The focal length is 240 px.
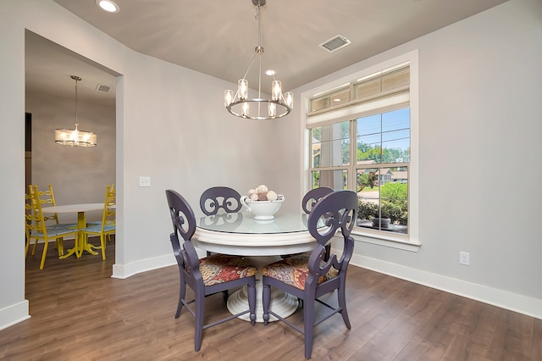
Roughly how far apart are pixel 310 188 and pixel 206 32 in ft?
8.32

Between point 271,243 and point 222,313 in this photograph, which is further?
point 222,313

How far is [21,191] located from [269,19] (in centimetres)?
256

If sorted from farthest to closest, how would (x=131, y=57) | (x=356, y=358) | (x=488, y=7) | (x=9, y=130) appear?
(x=131, y=57)
(x=488, y=7)
(x=9, y=130)
(x=356, y=358)

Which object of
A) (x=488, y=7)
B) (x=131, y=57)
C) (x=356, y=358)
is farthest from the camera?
(x=131, y=57)

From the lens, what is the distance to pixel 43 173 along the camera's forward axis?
4523mm

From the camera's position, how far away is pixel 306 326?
1501 mm

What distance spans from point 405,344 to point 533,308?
1272 mm

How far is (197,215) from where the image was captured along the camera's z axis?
11.6ft

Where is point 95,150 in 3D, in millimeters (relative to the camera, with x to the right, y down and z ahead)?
(-3640, -623, 5062)

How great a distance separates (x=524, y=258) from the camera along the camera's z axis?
204 cm

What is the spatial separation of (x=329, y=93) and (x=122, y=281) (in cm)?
362

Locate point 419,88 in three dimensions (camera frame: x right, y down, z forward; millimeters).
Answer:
(1614, -998, 2654)

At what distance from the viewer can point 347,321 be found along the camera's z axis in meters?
1.76

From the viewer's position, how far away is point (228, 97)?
7.31ft

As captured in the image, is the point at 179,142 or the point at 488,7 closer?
the point at 488,7

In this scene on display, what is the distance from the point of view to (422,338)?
1684mm

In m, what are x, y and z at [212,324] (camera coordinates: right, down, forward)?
(-0.40, 0.97, 1.65)

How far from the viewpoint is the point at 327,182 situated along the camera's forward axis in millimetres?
3717

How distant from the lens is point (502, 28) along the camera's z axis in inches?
84.4

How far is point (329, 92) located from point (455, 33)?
1.58m

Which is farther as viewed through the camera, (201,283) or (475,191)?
(475,191)

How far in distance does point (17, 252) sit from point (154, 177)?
144 cm
